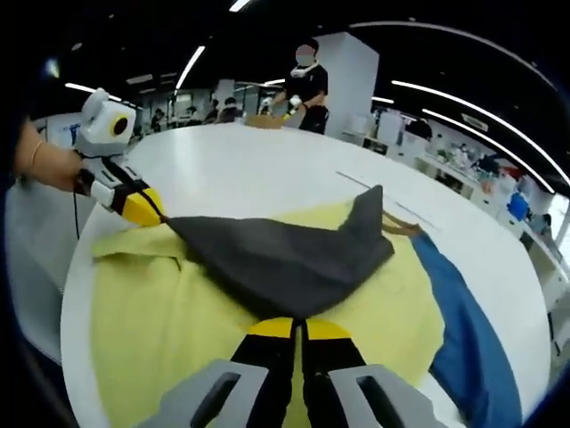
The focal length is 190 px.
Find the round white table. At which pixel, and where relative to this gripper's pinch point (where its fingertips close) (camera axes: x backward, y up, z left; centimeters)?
(248, 169), offset (-25.7, 18.2, 10.8)

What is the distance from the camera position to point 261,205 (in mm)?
260

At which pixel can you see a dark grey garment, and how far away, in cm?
(286,258), 15.2 cm

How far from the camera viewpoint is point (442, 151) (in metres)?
3.56

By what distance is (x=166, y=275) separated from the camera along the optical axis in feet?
0.45

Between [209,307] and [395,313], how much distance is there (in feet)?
0.47

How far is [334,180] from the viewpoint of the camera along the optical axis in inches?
15.64

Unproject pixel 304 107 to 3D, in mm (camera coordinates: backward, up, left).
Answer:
(-1361, 1027, -85)

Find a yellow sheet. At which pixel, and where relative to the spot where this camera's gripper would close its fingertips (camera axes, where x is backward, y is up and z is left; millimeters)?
(160,312), offset (20, -9, 113)

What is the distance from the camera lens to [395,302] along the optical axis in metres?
0.14

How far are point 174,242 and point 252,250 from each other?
0.305ft

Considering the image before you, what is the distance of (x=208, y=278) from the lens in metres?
0.14

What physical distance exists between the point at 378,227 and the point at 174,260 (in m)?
0.23

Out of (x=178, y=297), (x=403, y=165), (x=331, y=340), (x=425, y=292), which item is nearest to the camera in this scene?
(x=331, y=340)

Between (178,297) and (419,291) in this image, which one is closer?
(178,297)

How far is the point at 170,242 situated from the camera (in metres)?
0.17

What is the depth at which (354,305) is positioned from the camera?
0.441ft

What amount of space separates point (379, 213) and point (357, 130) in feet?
8.73

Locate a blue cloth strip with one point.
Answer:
(462,330)

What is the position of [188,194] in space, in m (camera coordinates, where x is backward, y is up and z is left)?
(-0.260, 0.053, 0.166)

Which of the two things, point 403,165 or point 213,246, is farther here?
point 403,165
